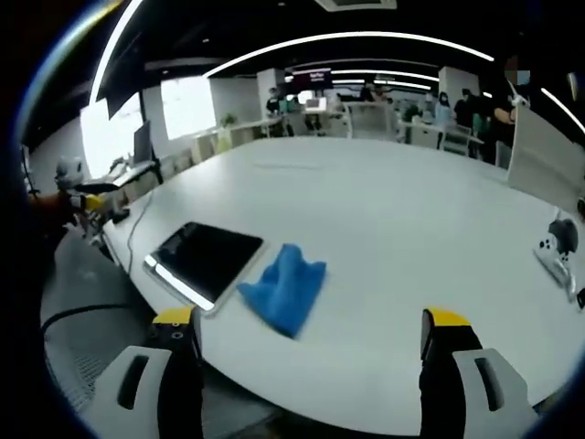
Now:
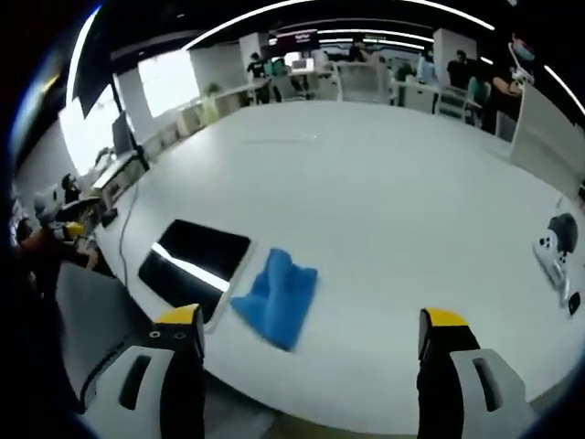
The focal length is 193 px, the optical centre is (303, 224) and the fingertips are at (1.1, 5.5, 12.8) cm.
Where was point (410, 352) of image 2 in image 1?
[413, 351]
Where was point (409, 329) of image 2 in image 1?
[413, 327]
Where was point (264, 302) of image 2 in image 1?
[272, 288]
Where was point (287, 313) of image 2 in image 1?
[294, 298]
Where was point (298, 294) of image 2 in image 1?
[307, 283]
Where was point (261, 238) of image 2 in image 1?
[274, 239]
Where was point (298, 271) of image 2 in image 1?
[307, 265]
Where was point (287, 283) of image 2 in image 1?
[297, 272]
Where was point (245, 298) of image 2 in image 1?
[253, 286]
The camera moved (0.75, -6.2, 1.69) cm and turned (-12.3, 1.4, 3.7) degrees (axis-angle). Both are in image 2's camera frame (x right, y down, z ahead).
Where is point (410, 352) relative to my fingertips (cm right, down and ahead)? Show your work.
Same point in image 1: (413, 351)
Lens distortion: too large to triangulate
Depth by eye ≈ 16.0 cm
Right of the camera ≈ 12.4 cm
Down from the camera ≈ 14.8 cm
Offset = (right, down, depth) - fingertips = (12.4, 14.8, 16.0) - (1.1, 5.5, 12.8) = (11.3, 9.3, 3.2) cm
Between the fingers? no
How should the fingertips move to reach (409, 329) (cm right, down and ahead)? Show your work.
Same point in image 1: (413, 327)
Lens distortion: too large to triangulate
Depth by eye ≈ 17.9 cm
Right of the camera ≈ 12.7 cm
Down from the camera ≈ 12.5 cm
Offset = (right, down, depth) - fingertips = (12.7, 12.5, 17.9) - (1.1, 5.5, 12.8) = (11.6, 7.0, 5.1) cm
Between the fingers? no
